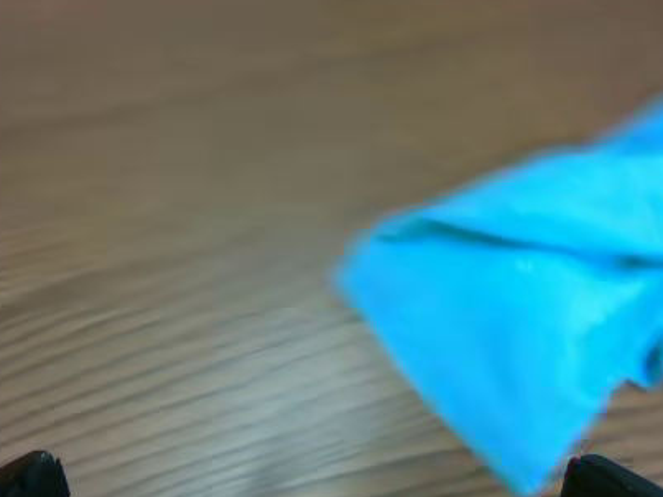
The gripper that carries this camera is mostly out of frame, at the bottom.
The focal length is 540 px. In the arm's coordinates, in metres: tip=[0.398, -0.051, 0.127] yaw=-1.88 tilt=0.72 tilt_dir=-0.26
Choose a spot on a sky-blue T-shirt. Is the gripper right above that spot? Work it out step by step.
Sky-blue T-shirt: at (581, 321)
Going straight down, the gripper lands at: (325, 461)
Offset right in the image ~ 0.109 m
Offset up in the image ~ 0.057 m
Image right, in the arm's axes = (cos(yaw), sin(yaw)) = (cos(-1.88), sin(-1.88)) = (-0.304, -0.953)
Image up, in the arm's axes = (-sin(yaw), cos(yaw)) = (0.953, -0.304)
Move = offset right * image right + offset up * image up = 0.109 * (-0.304, -0.953) + 0.057 * (0.953, -0.304) = (0.021, -0.121) m
New position = tip + move = (0.398, -0.051) + (0.021, -0.121) = (0.419, -0.172) m
Distance to move = sqrt(0.021**2 + (-0.121)**2) = 0.123 m
Lined up (within 0.02 m)? 0.123 >= 0.02, so no
